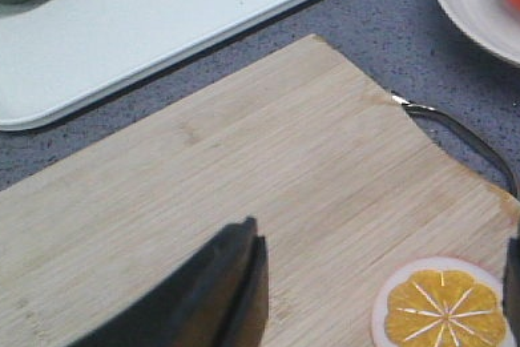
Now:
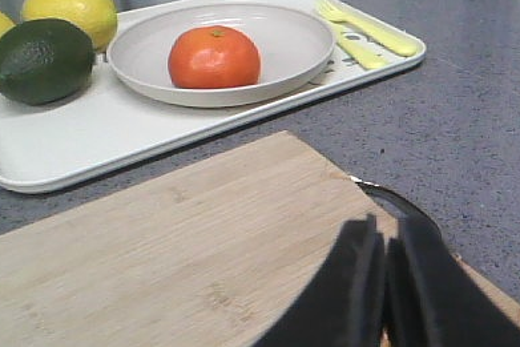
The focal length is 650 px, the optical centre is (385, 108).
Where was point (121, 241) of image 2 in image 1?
[127, 203]
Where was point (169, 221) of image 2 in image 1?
[181, 173]
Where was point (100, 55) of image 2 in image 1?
out of view
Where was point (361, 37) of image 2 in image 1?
out of view
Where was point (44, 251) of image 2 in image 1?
[37, 222]
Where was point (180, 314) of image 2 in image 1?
hidden
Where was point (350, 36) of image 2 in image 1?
out of view
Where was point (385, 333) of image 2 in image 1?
on the gripper
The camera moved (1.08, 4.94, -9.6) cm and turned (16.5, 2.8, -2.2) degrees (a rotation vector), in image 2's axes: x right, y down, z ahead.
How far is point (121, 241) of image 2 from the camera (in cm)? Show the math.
In image 1: (127, 203)
Lens distortion: small
Without the rotation = (127, 203) rotated by (-16.5, -2.8, 2.2) degrees = (57, 401)
Parallax in y = 401 − 241 = 160 px
Pixels from centre = 401 − 108 = 293 px
Depth = (focal length × move down − pixels from centre × move ahead) / parallax = (650 × 4.94 − 293 × (-9.6)) / 160 = (3211 − (-2812.8)) / 160 = 6023.8 / 160 = 37.6 cm
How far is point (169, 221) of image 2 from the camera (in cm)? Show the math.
In image 1: (181, 173)
Lens distortion: small
Without the rotation = (181, 173) rotated by (-16.5, -2.8, 2.2) degrees = (122, 367)
Parallax in y = 367 − 221 = 146 px
Pixels from centre = 367 − 108 = 259 px
Depth = (focal length × move down − pixels from centre × move ahead) / parallax = (650 × 4.94 − 259 × (-9.6)) / 146 = (3211 − (-2486.4)) / 146 = 5697.4 / 146 = 39.0 cm
